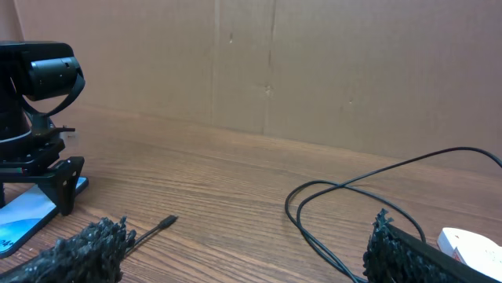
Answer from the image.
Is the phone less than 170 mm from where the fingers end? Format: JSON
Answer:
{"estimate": false}
